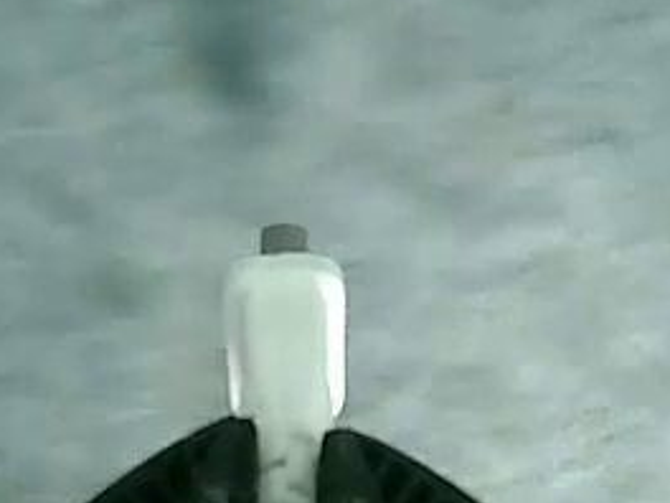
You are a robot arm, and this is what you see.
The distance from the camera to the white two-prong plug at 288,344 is 13.2 centimeters.
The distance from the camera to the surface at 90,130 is 17.8 centimeters.
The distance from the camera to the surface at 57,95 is 17.6 centimeters.
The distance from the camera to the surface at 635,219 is 17.9 centimeters.
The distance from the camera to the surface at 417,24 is 16.5 centimeters.
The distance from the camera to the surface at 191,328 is 19.6 centimeters.
